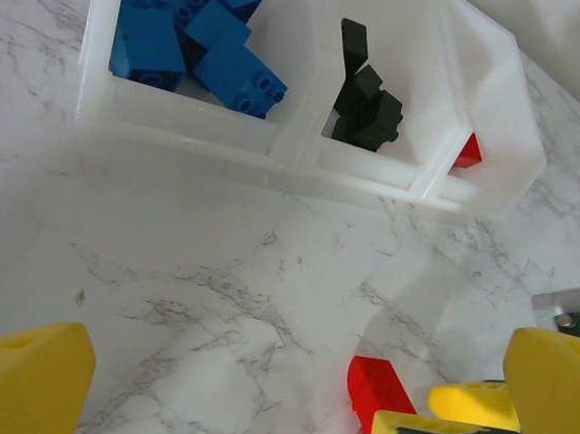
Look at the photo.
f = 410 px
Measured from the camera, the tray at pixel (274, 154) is 24.7 cm away.
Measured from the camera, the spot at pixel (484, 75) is 41.0 cm away.
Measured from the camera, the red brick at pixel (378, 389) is 25.5 cm away.
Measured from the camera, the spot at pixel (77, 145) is 22.2 cm away.
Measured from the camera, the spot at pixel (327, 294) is 28.4 cm away.
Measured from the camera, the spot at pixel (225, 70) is 23.2 cm away.
